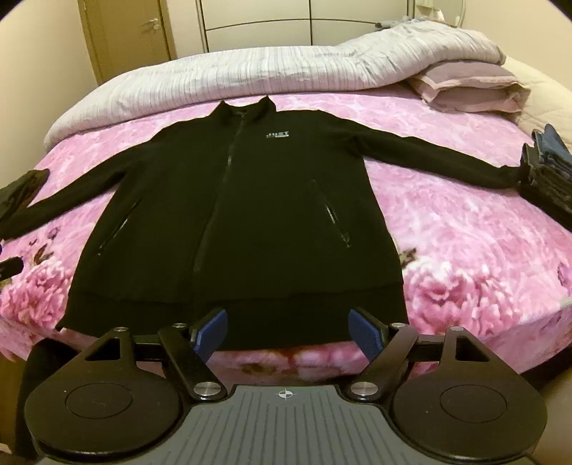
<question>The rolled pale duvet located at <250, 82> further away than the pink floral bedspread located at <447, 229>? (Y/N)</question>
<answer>Y</answer>
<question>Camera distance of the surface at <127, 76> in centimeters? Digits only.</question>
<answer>89.2</answer>
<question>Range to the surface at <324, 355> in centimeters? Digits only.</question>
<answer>27.8</answer>
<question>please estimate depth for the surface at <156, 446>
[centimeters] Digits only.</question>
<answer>3.6</answer>
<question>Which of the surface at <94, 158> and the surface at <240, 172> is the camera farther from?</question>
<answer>surface at <94, 158></answer>
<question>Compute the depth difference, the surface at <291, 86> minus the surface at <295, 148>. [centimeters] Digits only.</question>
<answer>23.3</answer>
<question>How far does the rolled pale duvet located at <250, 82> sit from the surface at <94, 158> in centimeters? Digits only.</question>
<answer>59.7</answer>
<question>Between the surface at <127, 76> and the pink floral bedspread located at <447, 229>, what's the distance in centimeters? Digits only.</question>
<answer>133.2</answer>
